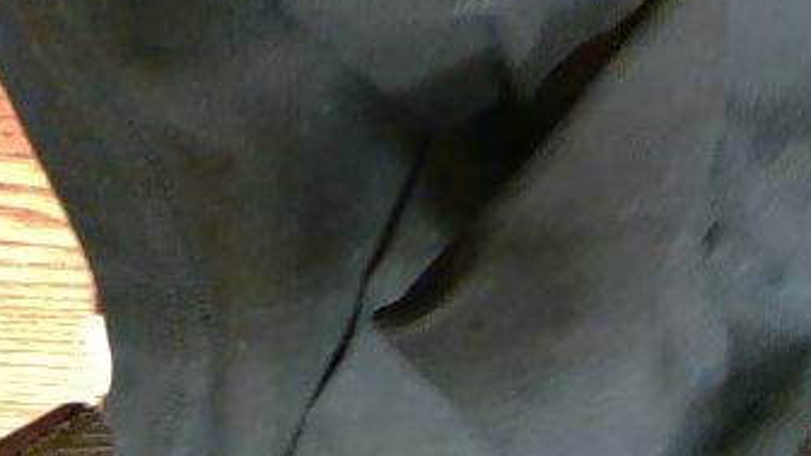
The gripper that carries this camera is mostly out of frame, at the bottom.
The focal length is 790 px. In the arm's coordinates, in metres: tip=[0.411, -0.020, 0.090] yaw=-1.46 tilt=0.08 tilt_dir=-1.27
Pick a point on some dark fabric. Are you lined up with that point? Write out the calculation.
Dark fabric: pixel (580, 179)
Where the gripper would land: (421, 137)
Gap right in the image ~ 0.034 m
Gap up in the image ~ -0.003 m
Image right, in the arm's axes = (cos(yaw), sin(yaw)) = (cos(-1.46), sin(-1.46)) = (0.111, -0.994)
Image up, in the arm's axes = (-sin(yaw), cos(yaw)) = (0.994, 0.111)
Move = gap right * image right + gap up * image up = 0.034 * (0.111, -0.994) + (-0.003) * (0.994, 0.111) = (0.001, -0.034) m
Target = tip + move = (0.411, -0.020) + (0.001, -0.034) = (0.412, -0.054) m
Distance to move = sqrt(0.001**2 + (-0.034)**2) = 0.034 m
Lined up (within 0.02 m)? 0.034 >= 0.02, so no
